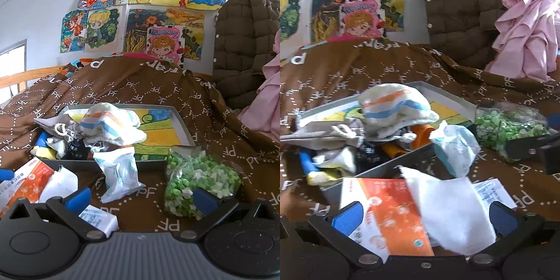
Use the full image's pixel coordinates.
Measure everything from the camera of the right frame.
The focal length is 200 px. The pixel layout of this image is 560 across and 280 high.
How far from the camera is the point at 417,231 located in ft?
0.516

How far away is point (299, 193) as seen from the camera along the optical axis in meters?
0.225

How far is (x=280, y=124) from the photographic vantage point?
33.9 centimetres

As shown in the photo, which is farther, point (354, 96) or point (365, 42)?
point (365, 42)

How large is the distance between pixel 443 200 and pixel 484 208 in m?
0.042

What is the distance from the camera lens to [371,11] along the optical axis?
2.896 ft

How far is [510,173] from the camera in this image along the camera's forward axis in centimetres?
26.9

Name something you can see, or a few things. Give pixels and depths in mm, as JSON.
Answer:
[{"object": "white crumpled tissue", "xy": [450, 205], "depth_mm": 178}]

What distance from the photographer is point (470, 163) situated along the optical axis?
0.261 metres

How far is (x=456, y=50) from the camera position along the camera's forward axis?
2.379 ft

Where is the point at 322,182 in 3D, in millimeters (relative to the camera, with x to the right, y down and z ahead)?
(-123, 51, 218)

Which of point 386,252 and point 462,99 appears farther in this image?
point 462,99

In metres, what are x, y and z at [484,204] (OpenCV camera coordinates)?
(0.071, 0.070, 0.198)

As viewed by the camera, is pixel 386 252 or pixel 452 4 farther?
pixel 452 4

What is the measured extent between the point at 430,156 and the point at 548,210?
19.7cm

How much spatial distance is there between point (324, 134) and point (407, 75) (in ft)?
1.244

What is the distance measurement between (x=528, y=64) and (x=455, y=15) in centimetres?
42.7

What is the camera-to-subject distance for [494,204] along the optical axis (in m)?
0.126
